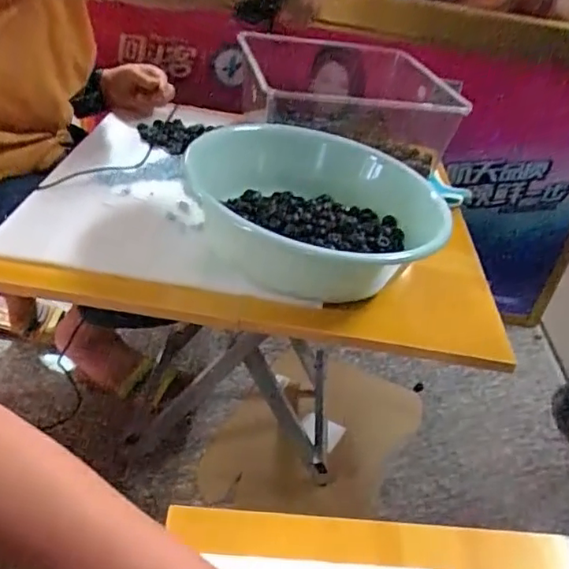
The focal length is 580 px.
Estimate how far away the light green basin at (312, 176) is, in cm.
70.8
